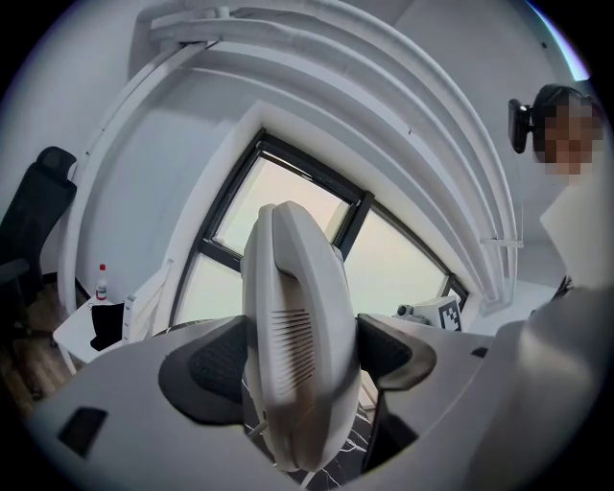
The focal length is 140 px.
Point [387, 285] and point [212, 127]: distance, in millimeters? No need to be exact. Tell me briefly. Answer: Just about 1764 millimetres.
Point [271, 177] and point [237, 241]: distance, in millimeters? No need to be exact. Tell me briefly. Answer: Just about 516 millimetres.
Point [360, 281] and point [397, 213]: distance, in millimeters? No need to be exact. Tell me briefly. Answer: Just about 672 millimetres.
